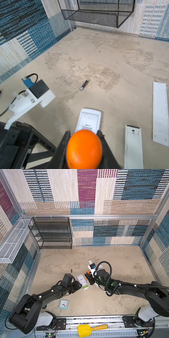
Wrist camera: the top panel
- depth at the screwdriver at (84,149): 6.1 cm
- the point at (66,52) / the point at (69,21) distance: 31.8 cm
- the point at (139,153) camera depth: 17.5 cm
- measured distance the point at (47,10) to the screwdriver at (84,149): 67.3 cm
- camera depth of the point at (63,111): 28.2 cm
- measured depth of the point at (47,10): 53.0 cm
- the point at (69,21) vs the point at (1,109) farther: the point at (69,21)
